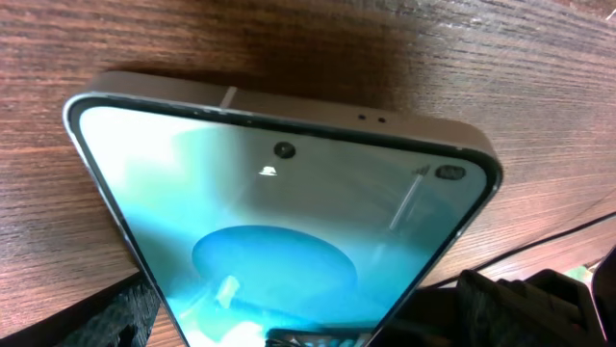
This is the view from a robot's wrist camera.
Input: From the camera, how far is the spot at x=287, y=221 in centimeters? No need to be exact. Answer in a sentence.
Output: It's roughly 7 centimetres from the lens.
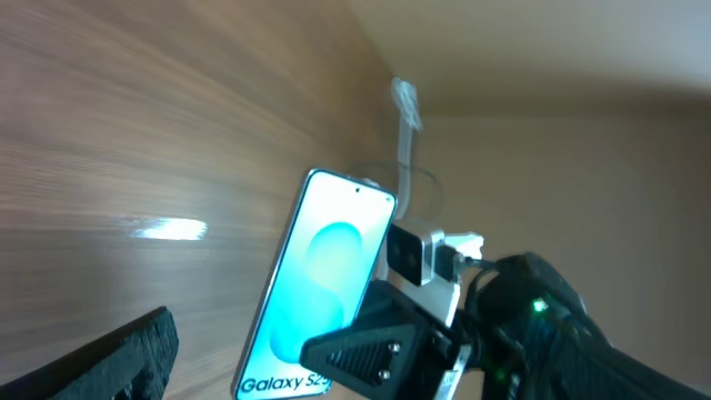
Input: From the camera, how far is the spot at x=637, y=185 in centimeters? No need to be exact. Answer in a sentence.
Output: It's roughly 82 centimetres from the lens.
